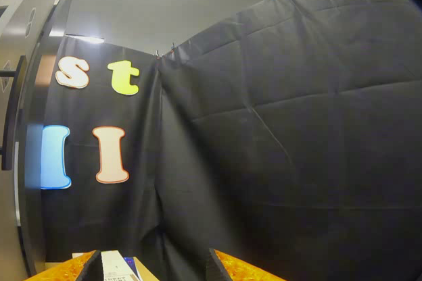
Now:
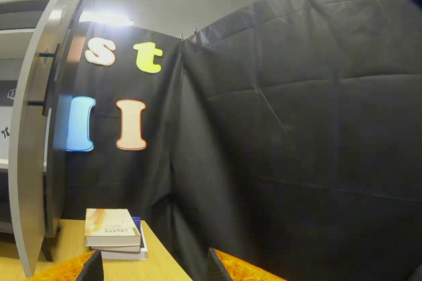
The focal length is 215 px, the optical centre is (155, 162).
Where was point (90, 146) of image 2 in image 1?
[67, 183]
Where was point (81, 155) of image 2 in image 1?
[58, 193]
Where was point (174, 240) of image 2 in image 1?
[169, 272]
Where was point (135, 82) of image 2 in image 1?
[111, 106]
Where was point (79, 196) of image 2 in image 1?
[61, 238]
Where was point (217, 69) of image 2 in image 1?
[200, 87]
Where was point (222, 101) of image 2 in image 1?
[209, 123]
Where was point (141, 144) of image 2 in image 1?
[123, 175]
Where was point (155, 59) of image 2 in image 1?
[131, 79]
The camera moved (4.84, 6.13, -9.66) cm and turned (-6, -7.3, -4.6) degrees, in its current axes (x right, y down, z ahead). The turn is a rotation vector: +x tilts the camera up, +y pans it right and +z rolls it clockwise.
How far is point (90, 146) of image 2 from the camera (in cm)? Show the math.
Same point in image 1: (67, 183)
Lens distortion: too large to triangulate
Estimated depth ≈ 94.9 cm
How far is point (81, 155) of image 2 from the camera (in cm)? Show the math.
Same point in image 1: (58, 193)
Lens distortion: too large to triangulate
Estimated depth ≈ 96.0 cm
